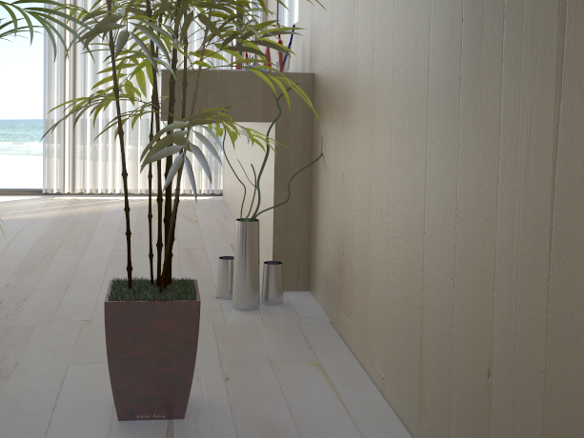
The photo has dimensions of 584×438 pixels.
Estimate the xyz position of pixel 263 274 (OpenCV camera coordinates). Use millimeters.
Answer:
(-96, 183, 2836)

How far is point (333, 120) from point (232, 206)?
2084 millimetres

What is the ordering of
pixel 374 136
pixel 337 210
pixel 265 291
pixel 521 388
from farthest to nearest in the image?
pixel 265 291 → pixel 337 210 → pixel 374 136 → pixel 521 388

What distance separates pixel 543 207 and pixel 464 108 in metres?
0.35

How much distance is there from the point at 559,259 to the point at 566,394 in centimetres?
18

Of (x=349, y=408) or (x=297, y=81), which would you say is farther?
(x=297, y=81)

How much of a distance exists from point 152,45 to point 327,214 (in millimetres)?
1084

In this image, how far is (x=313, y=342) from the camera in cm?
244

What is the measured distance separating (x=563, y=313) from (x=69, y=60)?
15.0 ft

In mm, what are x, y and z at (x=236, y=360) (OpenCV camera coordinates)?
(-146, 370, 2266)

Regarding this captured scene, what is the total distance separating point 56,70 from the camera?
17.0 ft

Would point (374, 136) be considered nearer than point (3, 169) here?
Yes

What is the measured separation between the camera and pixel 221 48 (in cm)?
178

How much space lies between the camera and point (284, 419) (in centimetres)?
188

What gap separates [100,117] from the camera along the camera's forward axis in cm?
526

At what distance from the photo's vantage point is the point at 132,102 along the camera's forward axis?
203 centimetres

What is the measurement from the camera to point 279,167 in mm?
2953

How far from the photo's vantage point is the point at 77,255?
11.6 ft

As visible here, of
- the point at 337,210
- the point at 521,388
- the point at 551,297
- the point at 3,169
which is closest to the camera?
the point at 551,297

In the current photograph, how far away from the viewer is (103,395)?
6.52ft

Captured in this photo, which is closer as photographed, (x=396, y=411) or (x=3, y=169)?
(x=396, y=411)

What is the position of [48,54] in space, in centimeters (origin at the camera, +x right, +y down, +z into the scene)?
(-153, -102, 516)

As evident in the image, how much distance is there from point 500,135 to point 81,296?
1.91 m
